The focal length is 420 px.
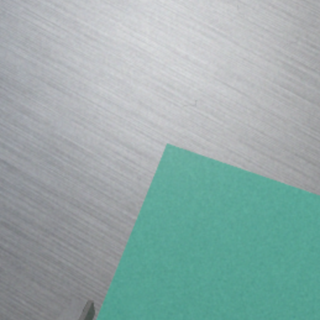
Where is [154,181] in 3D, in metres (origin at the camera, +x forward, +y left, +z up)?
(0.170, 0.002, -0.009)

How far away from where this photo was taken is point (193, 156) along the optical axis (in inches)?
6.76

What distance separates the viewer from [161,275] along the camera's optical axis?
0.519ft

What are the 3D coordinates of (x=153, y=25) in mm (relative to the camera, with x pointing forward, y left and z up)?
(195, 2, 60)

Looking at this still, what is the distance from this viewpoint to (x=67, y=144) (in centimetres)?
18.1

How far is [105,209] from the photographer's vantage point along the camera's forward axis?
0.560 ft

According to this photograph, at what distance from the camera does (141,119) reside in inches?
7.14

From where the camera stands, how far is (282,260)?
0.510 ft

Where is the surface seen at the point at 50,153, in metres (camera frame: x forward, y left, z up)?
(0.180, 0.044, 0.002)

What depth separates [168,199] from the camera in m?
0.167

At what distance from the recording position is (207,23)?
193 millimetres

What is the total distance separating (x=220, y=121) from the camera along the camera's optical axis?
0.584 feet
